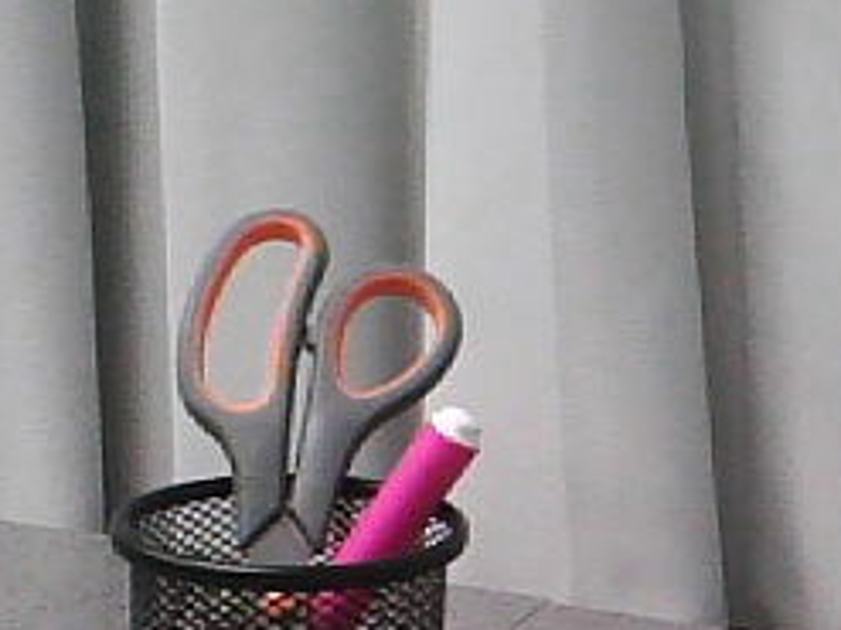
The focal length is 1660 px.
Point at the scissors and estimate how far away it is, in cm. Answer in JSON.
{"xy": [287, 464], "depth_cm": 46.7}
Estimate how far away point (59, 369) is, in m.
0.744
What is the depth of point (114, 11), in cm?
73.4
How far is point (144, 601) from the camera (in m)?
0.423
